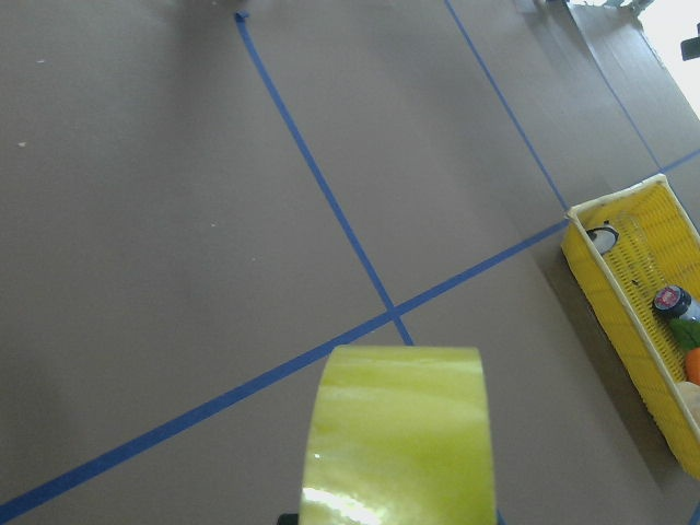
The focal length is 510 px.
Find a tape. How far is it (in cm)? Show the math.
Position in the image: (399, 445)
Opposite edges: (310, 435), (489, 435)
Size in pixels = 489 - 310 = 179 px
Real size ~ 4.9 cm
Depth = focal length * real size / size in pixels = 510 * 4.9 / 179 = 14.0 cm
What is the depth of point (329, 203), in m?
0.506
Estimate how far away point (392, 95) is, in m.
0.624
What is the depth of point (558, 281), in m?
0.666
